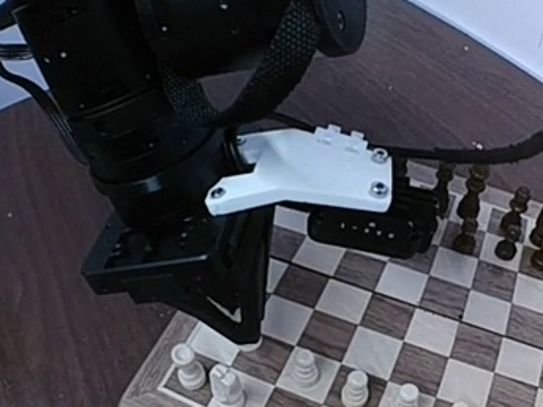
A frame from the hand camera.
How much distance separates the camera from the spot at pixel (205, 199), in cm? 21.9
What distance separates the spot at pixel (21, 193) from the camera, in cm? 47.8
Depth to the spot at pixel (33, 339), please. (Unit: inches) 14.2
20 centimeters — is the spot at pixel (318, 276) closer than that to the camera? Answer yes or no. no
